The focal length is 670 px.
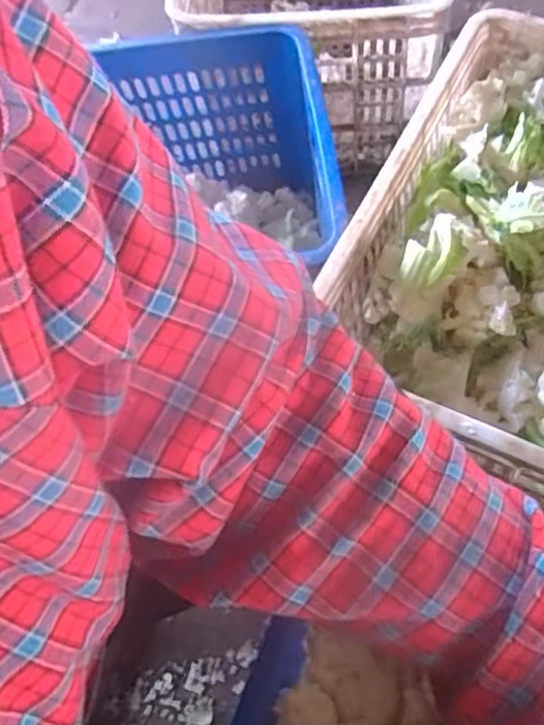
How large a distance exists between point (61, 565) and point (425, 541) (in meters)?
0.139

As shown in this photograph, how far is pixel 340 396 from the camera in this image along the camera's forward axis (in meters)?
0.285

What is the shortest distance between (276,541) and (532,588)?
10.7 centimetres

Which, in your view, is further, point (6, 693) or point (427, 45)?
point (427, 45)

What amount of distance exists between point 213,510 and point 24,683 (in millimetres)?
84

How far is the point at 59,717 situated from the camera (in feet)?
0.879

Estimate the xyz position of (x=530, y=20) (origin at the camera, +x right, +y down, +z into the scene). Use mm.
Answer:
(307, -406, 725)

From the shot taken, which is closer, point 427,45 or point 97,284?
point 97,284

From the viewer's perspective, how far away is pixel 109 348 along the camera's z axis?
202 mm

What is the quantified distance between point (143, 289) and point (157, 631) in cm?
64.0

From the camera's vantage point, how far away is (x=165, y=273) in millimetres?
226

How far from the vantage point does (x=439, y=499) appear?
0.281 m

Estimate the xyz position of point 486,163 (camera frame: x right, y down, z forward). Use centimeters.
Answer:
(24.1, -22.2, 69.7)

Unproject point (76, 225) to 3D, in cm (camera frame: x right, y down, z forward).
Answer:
(-4.8, -3.6, 18.0)

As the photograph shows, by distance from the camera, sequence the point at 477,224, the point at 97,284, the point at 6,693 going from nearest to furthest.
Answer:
the point at 97,284
the point at 6,693
the point at 477,224

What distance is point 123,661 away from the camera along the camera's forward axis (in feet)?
2.525

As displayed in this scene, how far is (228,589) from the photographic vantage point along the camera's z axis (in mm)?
301

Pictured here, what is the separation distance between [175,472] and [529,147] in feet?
2.051

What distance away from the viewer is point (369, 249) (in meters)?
0.666

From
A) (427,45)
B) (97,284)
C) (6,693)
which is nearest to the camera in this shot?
(97,284)

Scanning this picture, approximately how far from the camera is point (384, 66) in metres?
0.846

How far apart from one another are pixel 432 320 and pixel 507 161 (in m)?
0.195
